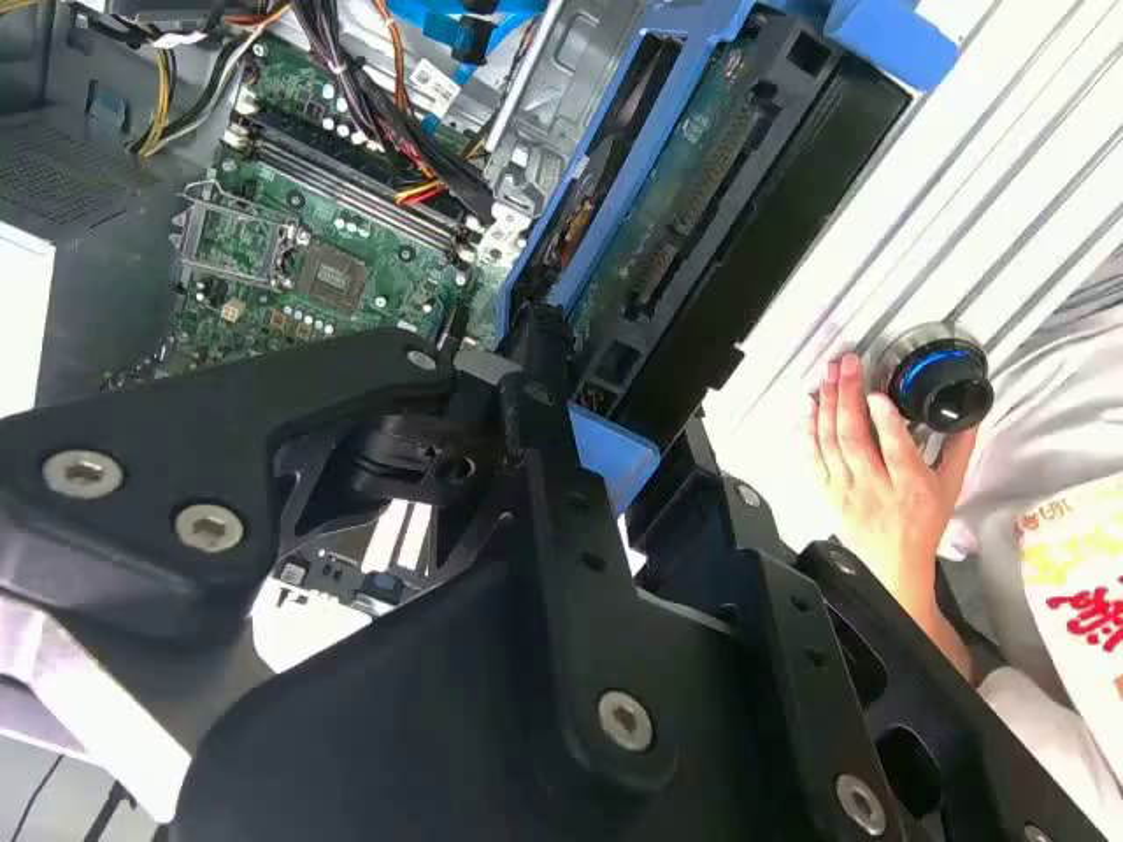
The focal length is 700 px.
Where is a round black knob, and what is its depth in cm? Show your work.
Location: (934, 369)
Endpoints: (906, 333), (974, 425)
Size in the image = sqrt((974 - 906)^2 + (425 - 333)^2) = 114 px
True size: about 7.7 cm
Distance from the camera = focal length * true size / size in the image = 700 * 7.7 / 114 = 47.3 cm
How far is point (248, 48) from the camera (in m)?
0.390
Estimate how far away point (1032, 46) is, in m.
0.400
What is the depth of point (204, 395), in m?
0.079
